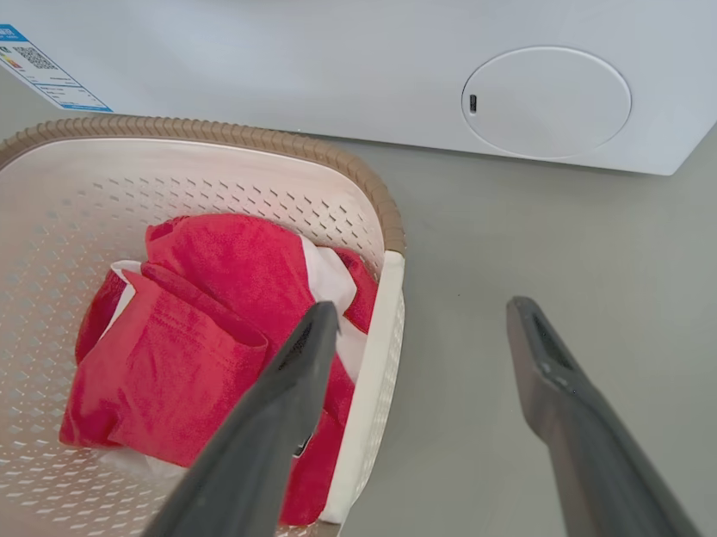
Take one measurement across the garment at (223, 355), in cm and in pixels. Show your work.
Actual size: about 15.9 cm
Endpoints: (184, 465), (272, 224)
Apparent size = sqrt((272 - 184)^2 + (465 - 224)^2) = 257 px
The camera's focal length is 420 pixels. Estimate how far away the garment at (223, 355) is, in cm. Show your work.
Depth = focal length * actual size / apparent size = 420 * 15.9 / 257 = 26.0 cm
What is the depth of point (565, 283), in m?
0.339
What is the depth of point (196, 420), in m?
0.252
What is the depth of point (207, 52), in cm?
28.8
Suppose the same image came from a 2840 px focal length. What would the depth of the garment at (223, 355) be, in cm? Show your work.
Depth = focal length * actual size / apparent size = 2840 * 15.9 / 257 = 175.7 cm
